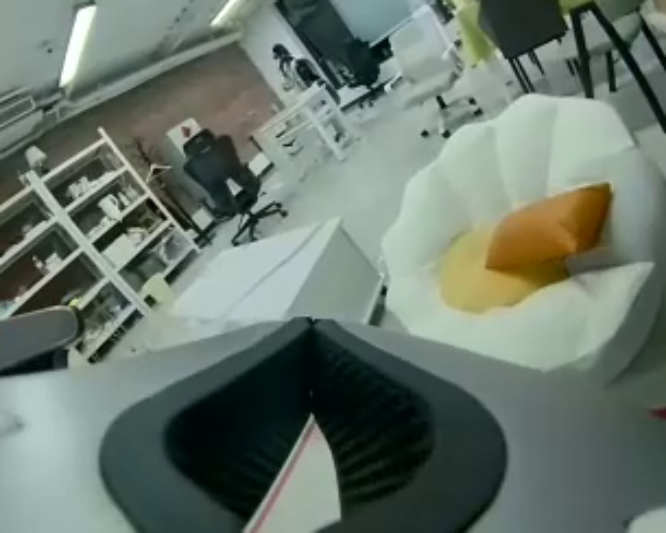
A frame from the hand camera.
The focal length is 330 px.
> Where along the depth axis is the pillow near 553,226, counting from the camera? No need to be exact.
25 inches from the camera.
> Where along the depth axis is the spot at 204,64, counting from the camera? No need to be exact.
175 inches from the camera.
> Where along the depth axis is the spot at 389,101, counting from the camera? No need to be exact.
163 inches from the camera.
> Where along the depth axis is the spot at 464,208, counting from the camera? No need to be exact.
43 inches from the camera.
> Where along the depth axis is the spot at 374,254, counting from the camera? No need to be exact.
72 inches from the camera.
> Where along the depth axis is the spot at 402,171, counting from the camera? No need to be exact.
92 inches from the camera.
